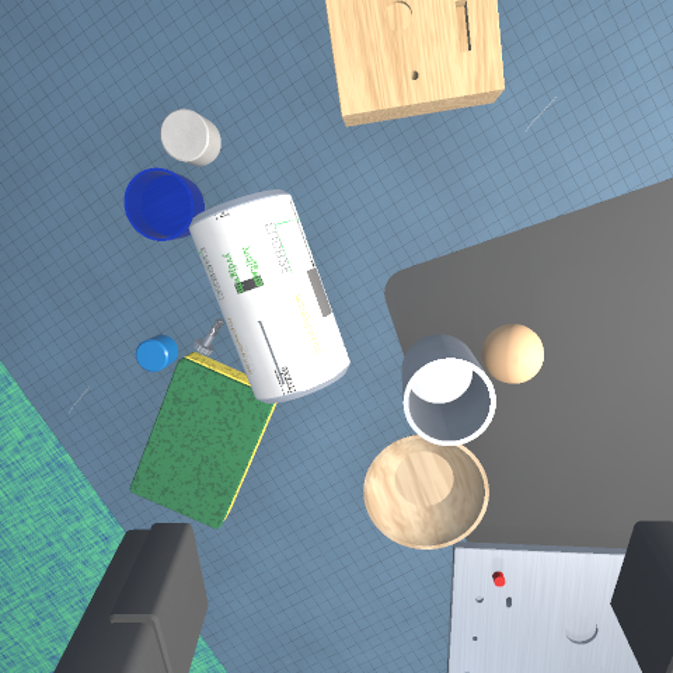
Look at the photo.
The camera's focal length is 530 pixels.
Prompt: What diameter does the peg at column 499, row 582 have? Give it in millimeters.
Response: 8 millimetres

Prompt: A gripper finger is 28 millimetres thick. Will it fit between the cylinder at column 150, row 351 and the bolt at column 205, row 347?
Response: No

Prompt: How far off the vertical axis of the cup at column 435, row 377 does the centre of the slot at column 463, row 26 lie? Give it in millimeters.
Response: 212 millimetres

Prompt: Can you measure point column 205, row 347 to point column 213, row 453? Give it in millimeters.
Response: 75 millimetres

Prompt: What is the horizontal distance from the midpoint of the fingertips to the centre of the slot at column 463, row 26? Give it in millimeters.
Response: 188 millimetres

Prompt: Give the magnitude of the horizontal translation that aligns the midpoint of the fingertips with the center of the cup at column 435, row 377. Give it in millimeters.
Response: 40 millimetres

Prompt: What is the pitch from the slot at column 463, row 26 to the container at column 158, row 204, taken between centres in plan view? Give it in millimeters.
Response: 214 millimetres

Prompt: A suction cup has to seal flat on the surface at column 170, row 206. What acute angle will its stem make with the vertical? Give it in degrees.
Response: 0 deg

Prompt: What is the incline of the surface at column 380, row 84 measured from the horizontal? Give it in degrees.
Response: 0 deg

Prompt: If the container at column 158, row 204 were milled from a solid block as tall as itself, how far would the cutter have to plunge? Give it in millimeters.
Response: 18 millimetres

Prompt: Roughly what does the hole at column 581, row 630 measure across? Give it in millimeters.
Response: 24 millimetres

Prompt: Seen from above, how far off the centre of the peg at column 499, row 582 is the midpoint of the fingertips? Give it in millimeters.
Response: 200 millimetres

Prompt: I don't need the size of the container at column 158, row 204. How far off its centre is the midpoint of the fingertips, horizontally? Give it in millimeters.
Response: 179 millimetres

